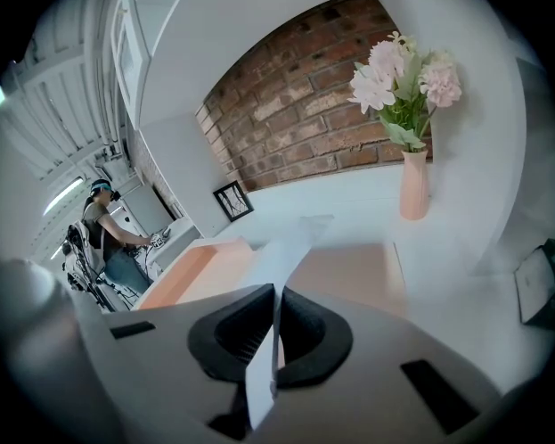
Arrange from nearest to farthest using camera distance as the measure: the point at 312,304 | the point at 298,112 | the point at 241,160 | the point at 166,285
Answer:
the point at 312,304 → the point at 166,285 → the point at 298,112 → the point at 241,160

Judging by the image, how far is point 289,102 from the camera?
0.33m

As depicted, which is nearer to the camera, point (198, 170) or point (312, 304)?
point (312, 304)

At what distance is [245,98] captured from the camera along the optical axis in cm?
37.3

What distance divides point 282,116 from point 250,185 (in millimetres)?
354

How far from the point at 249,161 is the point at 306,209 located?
1.101 feet

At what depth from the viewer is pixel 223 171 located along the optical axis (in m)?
0.57

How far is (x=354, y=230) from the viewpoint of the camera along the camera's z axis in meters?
0.26

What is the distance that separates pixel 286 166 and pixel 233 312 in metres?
0.49

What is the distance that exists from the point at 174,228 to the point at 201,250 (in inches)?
49.70

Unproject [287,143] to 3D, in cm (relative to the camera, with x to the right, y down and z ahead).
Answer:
(3.4, -26.9, 42.3)

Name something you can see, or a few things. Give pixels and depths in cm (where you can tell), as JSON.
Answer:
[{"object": "sheet", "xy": [288, 249]}, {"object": "tray", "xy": [194, 267], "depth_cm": 35.0}]

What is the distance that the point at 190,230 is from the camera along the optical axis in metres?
0.95

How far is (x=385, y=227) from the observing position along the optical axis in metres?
0.23

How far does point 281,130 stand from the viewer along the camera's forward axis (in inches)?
15.81

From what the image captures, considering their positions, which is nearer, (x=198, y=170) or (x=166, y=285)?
(x=166, y=285)

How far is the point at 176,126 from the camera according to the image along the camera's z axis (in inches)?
15.16

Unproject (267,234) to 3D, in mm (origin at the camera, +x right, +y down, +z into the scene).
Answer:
(-28, 35, 385)
